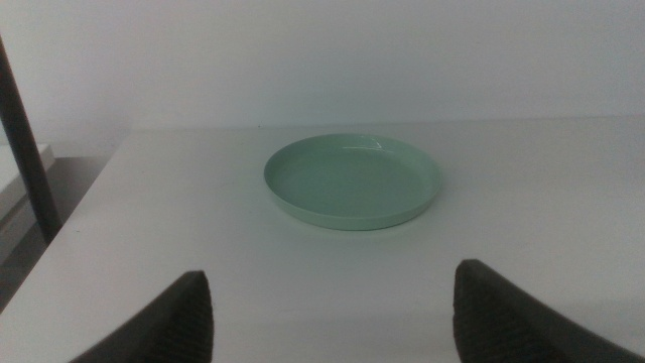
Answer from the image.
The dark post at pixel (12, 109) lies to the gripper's left.
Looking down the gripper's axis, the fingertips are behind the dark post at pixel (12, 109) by 28.8 cm.
